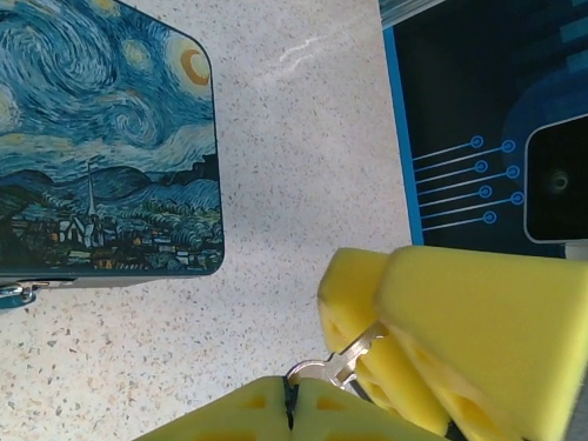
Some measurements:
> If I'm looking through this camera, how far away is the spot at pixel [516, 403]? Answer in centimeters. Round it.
7 cm
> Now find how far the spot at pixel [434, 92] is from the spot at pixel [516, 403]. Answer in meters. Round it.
0.70 m
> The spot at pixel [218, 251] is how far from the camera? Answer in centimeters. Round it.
23 cm
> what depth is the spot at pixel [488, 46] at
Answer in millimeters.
666 mm
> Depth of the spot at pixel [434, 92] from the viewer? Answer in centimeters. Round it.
71 cm
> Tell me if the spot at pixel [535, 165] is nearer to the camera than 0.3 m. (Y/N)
Y
